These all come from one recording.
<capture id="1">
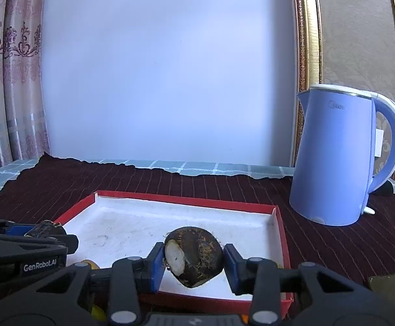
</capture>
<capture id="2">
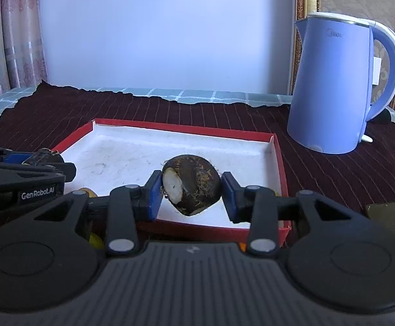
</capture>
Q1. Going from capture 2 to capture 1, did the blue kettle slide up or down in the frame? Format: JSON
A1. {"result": "down"}

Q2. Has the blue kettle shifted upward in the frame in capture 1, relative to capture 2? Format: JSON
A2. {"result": "no"}

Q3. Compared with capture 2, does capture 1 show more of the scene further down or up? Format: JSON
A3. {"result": "up"}

